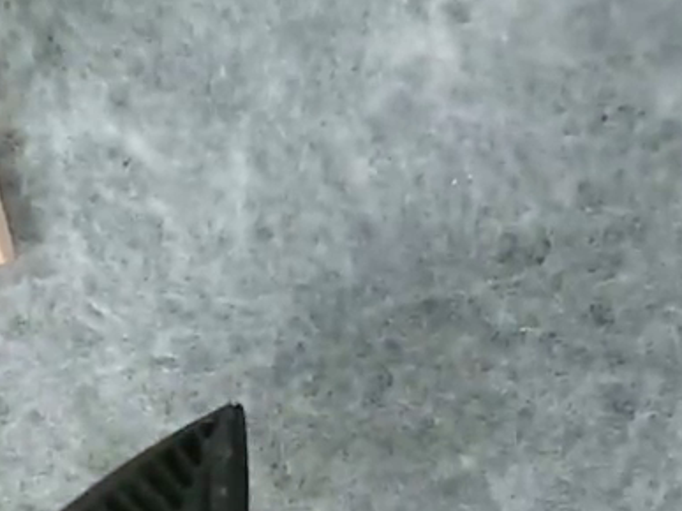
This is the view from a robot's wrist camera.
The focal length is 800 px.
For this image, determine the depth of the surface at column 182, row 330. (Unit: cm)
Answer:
14.4 centimetres.
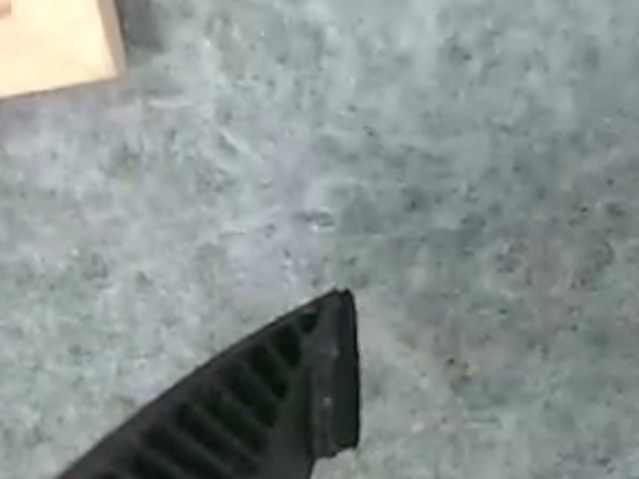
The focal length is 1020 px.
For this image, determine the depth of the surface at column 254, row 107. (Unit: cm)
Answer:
13.9 centimetres.
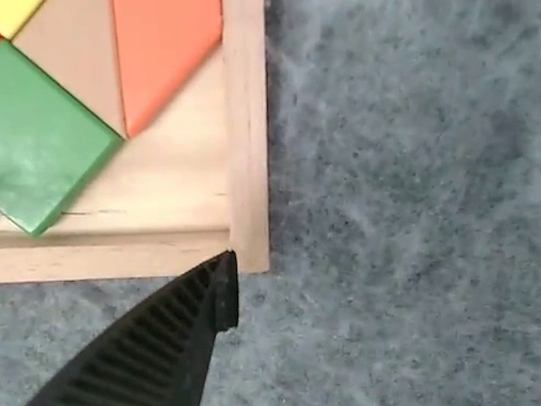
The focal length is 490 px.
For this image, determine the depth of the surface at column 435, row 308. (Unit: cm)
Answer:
15.4 centimetres.
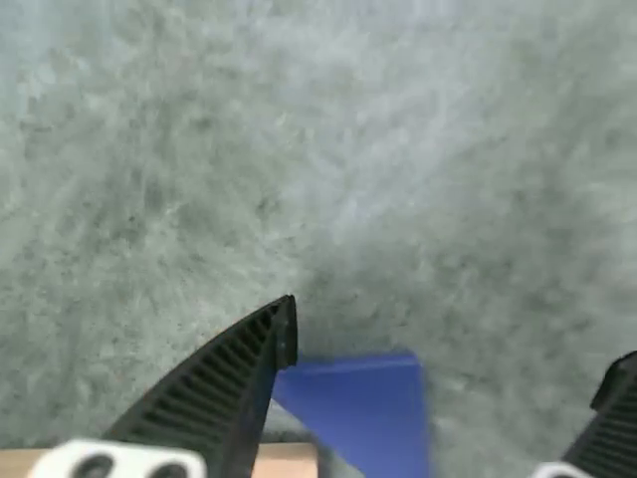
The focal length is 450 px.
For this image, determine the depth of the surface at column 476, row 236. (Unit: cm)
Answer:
15.9 centimetres.
